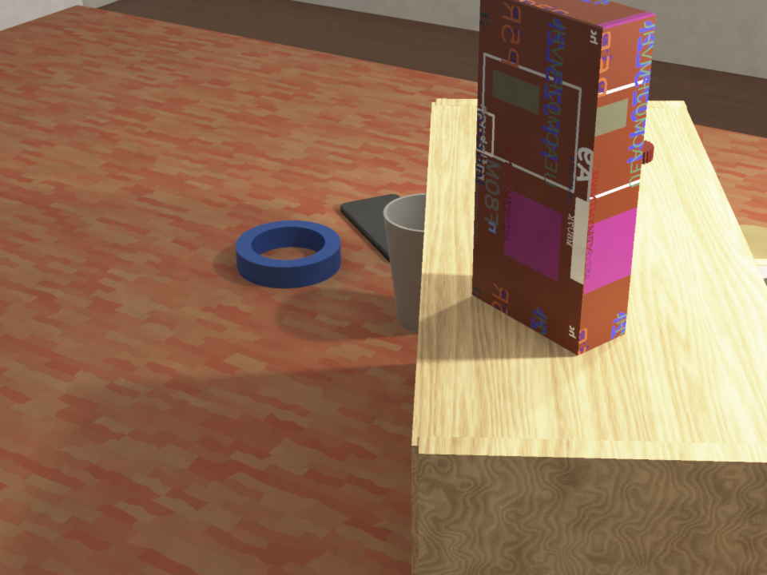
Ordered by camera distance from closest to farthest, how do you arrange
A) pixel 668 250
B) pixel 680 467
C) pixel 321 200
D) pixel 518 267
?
pixel 680 467 → pixel 518 267 → pixel 668 250 → pixel 321 200

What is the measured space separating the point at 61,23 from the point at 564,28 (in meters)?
1.61

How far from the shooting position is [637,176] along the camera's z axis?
0.63 meters

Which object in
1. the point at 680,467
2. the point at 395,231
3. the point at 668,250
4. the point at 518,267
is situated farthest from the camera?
the point at 395,231

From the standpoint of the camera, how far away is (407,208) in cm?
116.6

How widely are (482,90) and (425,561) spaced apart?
0.793ft

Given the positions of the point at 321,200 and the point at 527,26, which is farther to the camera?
the point at 321,200

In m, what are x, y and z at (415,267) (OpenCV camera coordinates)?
(0.029, -0.018, 1.121)

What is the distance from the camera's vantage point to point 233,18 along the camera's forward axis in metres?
4.88

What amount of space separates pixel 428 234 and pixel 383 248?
1.693 feet

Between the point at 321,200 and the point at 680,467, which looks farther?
the point at 321,200

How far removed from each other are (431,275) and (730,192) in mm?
799

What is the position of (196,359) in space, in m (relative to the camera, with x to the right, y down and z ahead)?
(-0.169, 0.065, 1.123)

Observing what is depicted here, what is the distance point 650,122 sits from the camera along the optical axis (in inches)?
37.30

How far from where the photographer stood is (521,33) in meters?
0.61

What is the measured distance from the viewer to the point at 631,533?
0.59 m

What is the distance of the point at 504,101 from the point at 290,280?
62.3 centimetres

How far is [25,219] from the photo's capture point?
1.39m

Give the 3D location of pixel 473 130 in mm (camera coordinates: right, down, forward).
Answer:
(68, -118, 936)

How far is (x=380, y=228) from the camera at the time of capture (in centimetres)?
133.8

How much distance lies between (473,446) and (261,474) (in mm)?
420

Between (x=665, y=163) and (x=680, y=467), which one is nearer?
(x=680, y=467)

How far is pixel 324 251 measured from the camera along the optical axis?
1.26 metres
